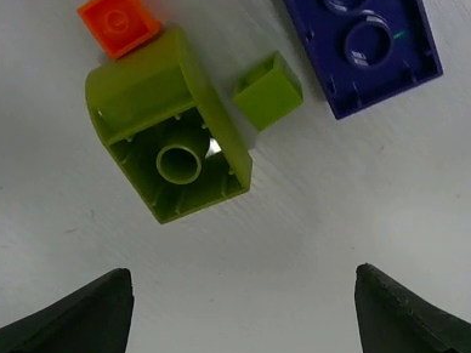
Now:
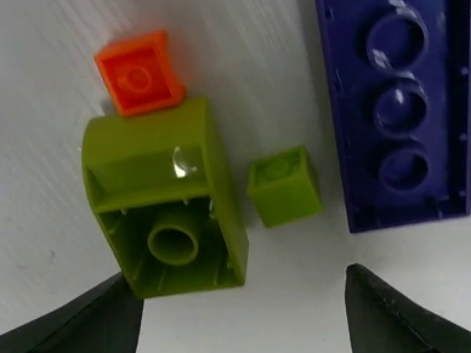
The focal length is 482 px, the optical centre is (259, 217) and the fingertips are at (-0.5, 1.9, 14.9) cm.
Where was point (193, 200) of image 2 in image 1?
[183, 114]
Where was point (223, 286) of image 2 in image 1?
[232, 196]
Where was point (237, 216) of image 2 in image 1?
[232, 131]
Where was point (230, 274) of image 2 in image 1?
[234, 182]
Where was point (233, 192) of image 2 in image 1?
[222, 107]
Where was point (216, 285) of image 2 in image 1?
[225, 196]
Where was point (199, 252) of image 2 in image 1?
[203, 167]
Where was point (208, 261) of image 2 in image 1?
[214, 175]
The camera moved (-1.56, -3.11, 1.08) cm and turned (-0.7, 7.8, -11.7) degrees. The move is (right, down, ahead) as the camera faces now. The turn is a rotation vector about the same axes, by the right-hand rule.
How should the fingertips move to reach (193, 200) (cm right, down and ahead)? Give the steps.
In image 1: (183, 114)
Lens distortion: small
With the camera's turn undone = (183, 114) rotated by (0.7, -7.8, 11.7) degrees = (138, 84)
Disparity in y = 84 - 200 = -116 px
Pixels from centre = 84 - 217 = -133 px
Depth = (focal length * move down - pixels from centre * move ahead) / disparity = (482 * (-3.11) - (-133) * 1.08) / (-116) = (-1499.02 - (-143.64)) / (-116) = -1355.38 / (-116) = 11.7 cm
Right of the camera = (x - centre x) * depth / focal length = (193 - 259) * 11.7 / 482 = -1.6 cm
Down from the camera = (y - centre y) * depth / focal length = (200 - 217) * 11.7 / 482 = -0.4 cm
Offset = (right, down, depth) - fingertips = (-1.6, -0.4, 11.7) - (-0.5, 1.9, 14.9) = (-1.1, -2.3, -3.2) cm
Between the fingers? no
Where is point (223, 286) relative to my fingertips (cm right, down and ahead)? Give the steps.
In image 1: (232, 196)
Lens distortion: small
With the camera's turn undone = (232, 196) rotated by (0.7, -7.8, 11.7) degrees = (171, 178)
Disparity in y = 178 - 286 = -108 px
Pixels from centre = 178 - 217 = -39 px
Depth = (focal length * move down - pixels from centre * move ahead) / disparity = (482 * (-3.11) - (-39) * 1.08) / (-108) = (-1499.02 - (-42.12)) / (-108) = -1456.9 / (-108) = 13.5 cm
Right of the camera = (x - centre x) * depth / focal length = (223 - 259) * 13.5 / 482 = -1.0 cm
Down from the camera = (y - centre y) * depth / focal length = (286 - 217) * 13.5 / 482 = 1.9 cm
Offset = (right, down, depth) - fingertips = (-1.0, 1.9, 13.5) - (-0.5, 1.9, 14.9) = (-0.5, 0.0, -1.4) cm
Between the fingers? maybe
